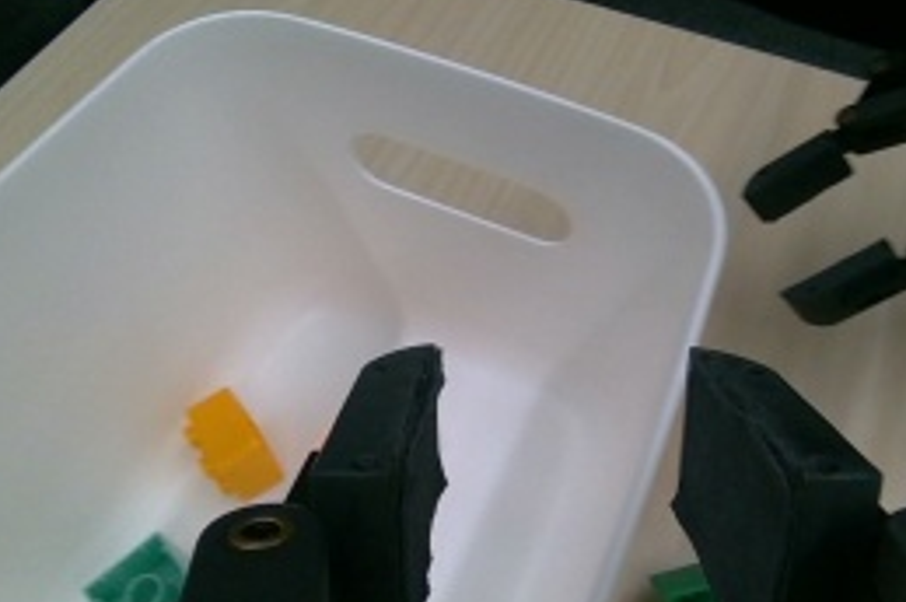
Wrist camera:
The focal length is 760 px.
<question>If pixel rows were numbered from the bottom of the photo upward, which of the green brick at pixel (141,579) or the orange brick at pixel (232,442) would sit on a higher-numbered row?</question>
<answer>the orange brick</answer>
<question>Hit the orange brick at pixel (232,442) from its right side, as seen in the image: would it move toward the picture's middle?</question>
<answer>no</answer>
